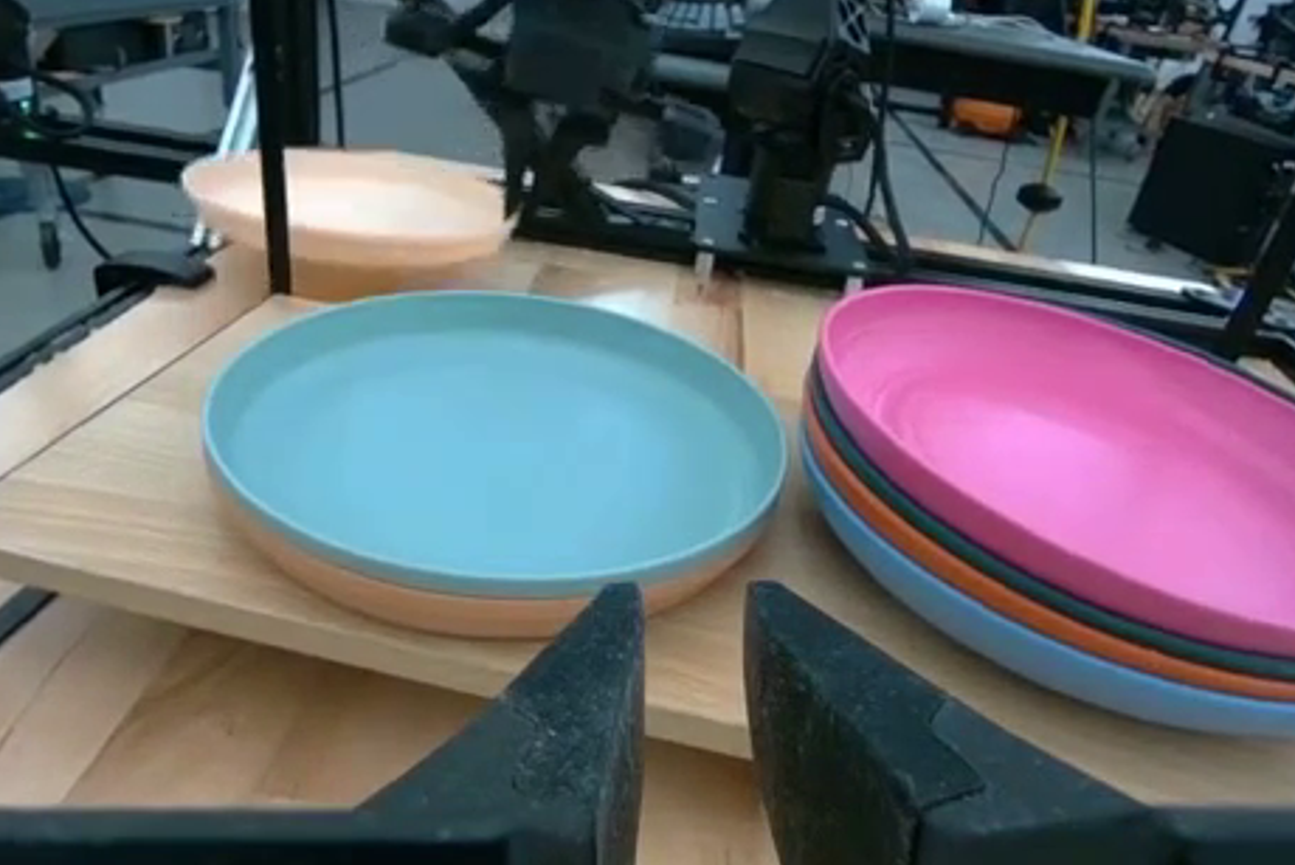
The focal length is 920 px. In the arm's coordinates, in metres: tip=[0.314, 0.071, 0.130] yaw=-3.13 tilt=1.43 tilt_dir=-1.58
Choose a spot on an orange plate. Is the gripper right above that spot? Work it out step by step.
Orange plate: pixel (933, 556)
Spot straight below the gripper: below the picture
Gap right in the picture ~ 0.078 m
Gap up in the picture ~ 0.104 m
Picture right, in the arm's axes = (cos(yaw), sin(yaw)) = (cos(-3.13), sin(-3.13)) = (-1.000, -0.012)
Picture up, in the arm's axes = (-sin(yaw), cos(yaw)) = (0.012, -1.000)
Move = gap right * picture right + gap up * picture up = 0.078 * (-1.000, -0.012) + 0.104 * (0.012, -1.000) = (-0.077, -0.105) m
Target = tip + move = (0.314, 0.071) + (-0.077, -0.105) = (0.237, -0.034) m
Length of the move = sqrt((-0.077)**2 + (-0.105)**2) = 0.130 m
Lined up (within 0.02 m)? 0.130 >= 0.02, so no
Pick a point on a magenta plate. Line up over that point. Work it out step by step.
Magenta plate: pixel (1113, 463)
Spot straight below the gripper: below the picture
Gap right in the picture ~ 0.180 m
Gap up in the picture ~ 0.200 m
Picture right, in the arm's axes = (cos(yaw), sin(yaw)) = (cos(-3.13), sin(-3.13)) = (-1.000, -0.012)
Picture up, in the arm's axes = (-sin(yaw), cos(yaw)) = (0.012, -1.000)
Move = gap right * picture right + gap up * picture up = 0.180 * (-1.000, -0.012) + 0.200 * (0.012, -1.000) = (-0.178, -0.202) m
Target = tip + move = (0.314, 0.071) + (-0.178, -0.202) = (0.136, -0.131) m
Length of the move = sqrt((-0.178)**2 + (-0.202)**2) = 0.269 m
Lined up before moving (within 0.02 m)? 0.269 >= 0.02, so no
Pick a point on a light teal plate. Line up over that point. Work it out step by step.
Light teal plate: pixel (494, 443)
Spot straight below the gripper: below the picture
Gap right in the picture ~ -0.042 m
Gap up in the picture ~ 0.200 m
Picture right, in the arm's axes = (cos(yaw), sin(yaw)) = (cos(-3.13), sin(-3.13)) = (-1.000, -0.012)
Picture up, in the arm's axes = (-sin(yaw), cos(yaw)) = (0.012, -1.000)
Move = gap right * picture right + gap up * picture up = -0.042 * (-1.000, -0.012) + 0.200 * (0.012, -1.000) = (0.044, -0.199) m
Target = tip + move = (0.314, 0.071) + (0.044, -0.199) = (0.358, -0.128) m
Length of the move = sqrt(0.044**2 + (-0.199)**2) = 0.204 m
Lined up before moving (within 0.02 m)? 0.204 >= 0.02, so no
